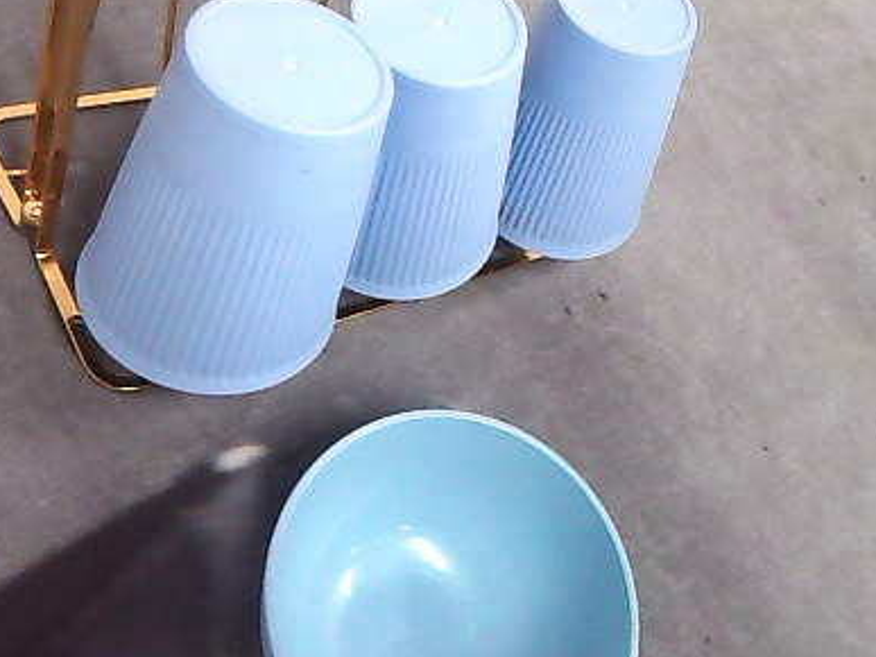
The physical width of the blue ribbed cup at (213,259) comes out to seven centimetres.
Along its longest axis, the blue ribbed cup at (213,259) measures thirteen centimetres.
The scene depth at the bowl is thirty-six centimetres.
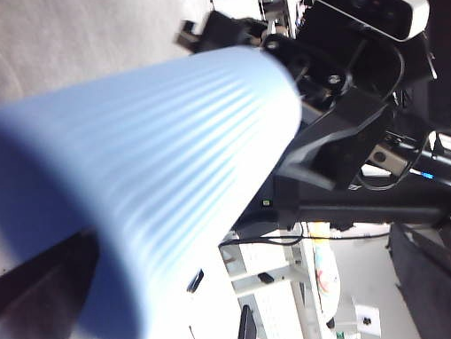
The scene depth at the blue ribbed cup is twelve centimetres.
